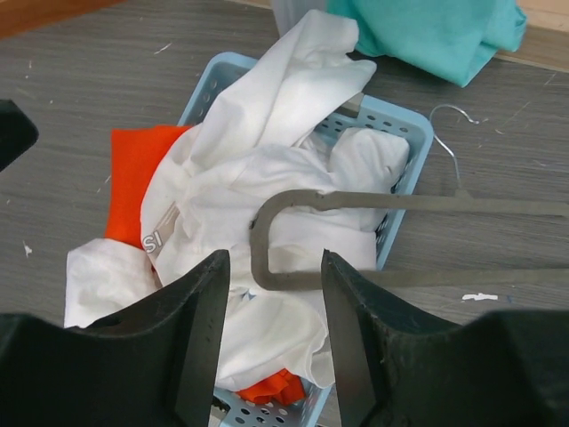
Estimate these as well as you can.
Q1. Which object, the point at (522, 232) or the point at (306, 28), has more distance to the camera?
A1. point at (522, 232)

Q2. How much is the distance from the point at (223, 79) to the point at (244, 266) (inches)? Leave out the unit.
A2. 7.8

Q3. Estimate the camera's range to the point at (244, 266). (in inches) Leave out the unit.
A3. 9.3

